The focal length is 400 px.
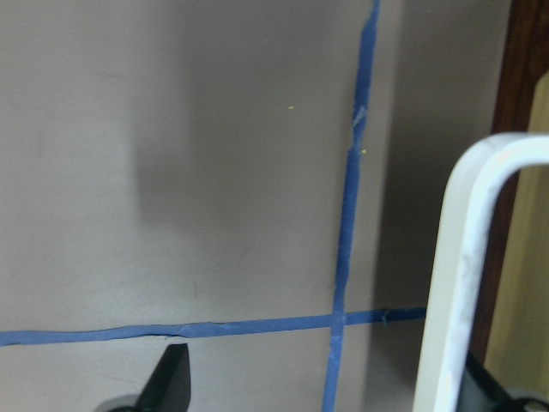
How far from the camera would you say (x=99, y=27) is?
0.678 ft

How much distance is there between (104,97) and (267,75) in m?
0.091

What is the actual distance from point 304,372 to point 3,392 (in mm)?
196

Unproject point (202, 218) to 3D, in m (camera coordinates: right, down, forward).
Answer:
(-0.046, 0.007, 0.245)

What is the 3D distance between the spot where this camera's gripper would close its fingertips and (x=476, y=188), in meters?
0.096

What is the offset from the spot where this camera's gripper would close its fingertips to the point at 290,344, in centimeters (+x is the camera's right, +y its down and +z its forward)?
(-0.3, 4.0, 12.2)

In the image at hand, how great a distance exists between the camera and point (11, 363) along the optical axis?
0.241 metres

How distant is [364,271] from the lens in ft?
0.922

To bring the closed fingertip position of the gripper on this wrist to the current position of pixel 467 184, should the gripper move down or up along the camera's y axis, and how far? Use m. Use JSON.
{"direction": "up", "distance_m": 0.067}

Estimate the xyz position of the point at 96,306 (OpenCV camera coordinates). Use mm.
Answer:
(-111, 61, 244)

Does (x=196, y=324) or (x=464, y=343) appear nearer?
(x=464, y=343)

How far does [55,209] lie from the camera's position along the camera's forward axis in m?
0.225

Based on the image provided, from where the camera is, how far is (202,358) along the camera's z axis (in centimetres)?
27.0

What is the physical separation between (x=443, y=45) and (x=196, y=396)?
11.22 inches

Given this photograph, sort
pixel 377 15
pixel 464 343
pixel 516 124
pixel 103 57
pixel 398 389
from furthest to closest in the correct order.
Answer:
pixel 398 389
pixel 516 124
pixel 377 15
pixel 103 57
pixel 464 343

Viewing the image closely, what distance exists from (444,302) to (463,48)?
0.177 meters

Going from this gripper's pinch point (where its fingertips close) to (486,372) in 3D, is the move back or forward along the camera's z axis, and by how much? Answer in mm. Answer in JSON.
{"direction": "back", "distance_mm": 44}

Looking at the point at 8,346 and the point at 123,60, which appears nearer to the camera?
the point at 123,60

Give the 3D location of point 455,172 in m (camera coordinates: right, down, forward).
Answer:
(0.082, -0.016, 0.182)

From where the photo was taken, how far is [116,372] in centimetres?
25.8

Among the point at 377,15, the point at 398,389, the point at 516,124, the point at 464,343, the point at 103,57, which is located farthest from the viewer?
the point at 398,389

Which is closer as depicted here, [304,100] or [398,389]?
[304,100]

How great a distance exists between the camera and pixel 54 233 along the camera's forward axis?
8.98 inches

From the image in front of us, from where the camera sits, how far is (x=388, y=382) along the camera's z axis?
0.311 metres

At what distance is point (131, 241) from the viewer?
23.9 centimetres

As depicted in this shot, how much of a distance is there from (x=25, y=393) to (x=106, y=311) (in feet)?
0.243

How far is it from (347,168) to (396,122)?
4.4 centimetres
